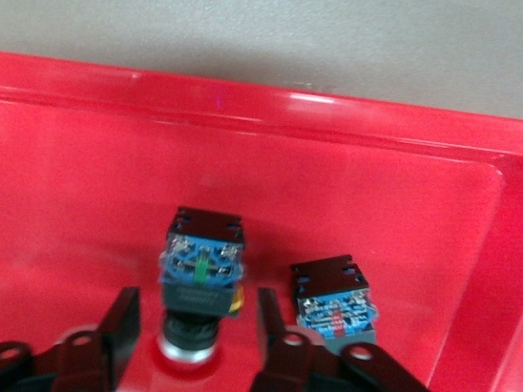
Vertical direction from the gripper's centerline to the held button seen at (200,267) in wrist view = up
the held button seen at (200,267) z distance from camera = 0.17 m
